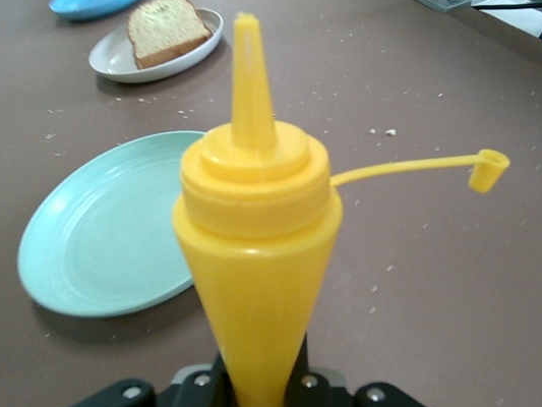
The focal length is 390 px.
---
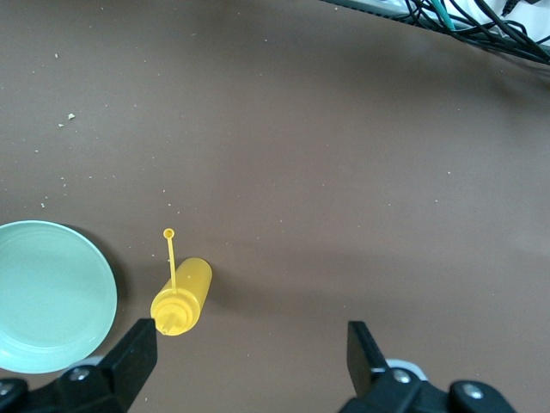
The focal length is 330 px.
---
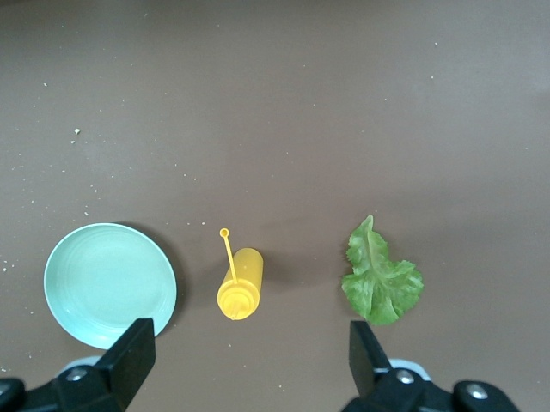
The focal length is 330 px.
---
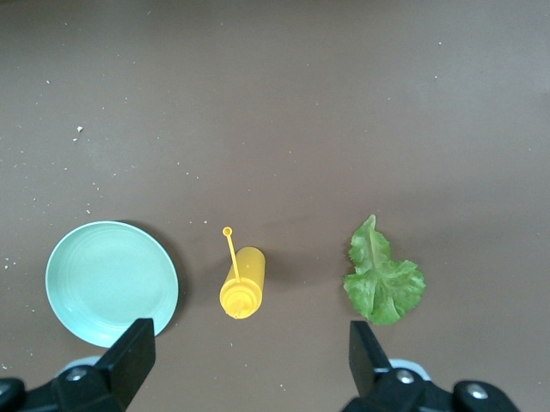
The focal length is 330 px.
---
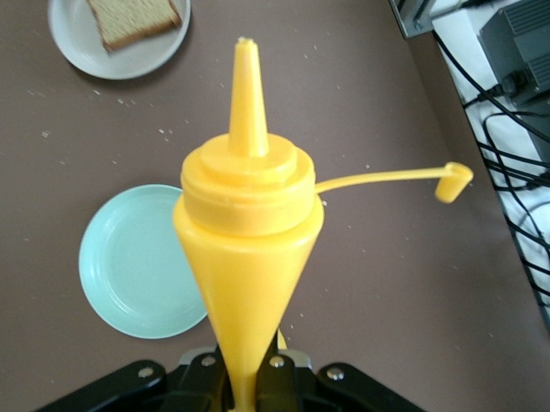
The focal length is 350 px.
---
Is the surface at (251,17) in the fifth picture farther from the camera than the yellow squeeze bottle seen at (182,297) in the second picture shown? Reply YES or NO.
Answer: YES
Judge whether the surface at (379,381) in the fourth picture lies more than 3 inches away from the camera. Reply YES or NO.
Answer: YES
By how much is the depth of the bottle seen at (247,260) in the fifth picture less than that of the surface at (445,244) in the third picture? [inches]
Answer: 16.1 inches
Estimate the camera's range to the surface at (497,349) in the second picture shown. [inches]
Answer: 20.4 inches
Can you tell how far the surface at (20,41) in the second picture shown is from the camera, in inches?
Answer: 16.5 inches
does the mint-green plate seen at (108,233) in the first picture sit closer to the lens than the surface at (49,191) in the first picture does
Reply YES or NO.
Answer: YES
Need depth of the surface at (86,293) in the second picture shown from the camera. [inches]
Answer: 17.4 inches
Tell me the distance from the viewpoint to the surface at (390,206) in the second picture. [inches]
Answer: 19.0 inches
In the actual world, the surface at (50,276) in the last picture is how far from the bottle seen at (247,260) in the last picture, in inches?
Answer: 19.8 inches
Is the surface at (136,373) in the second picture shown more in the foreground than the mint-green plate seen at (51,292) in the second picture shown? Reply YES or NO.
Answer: YES
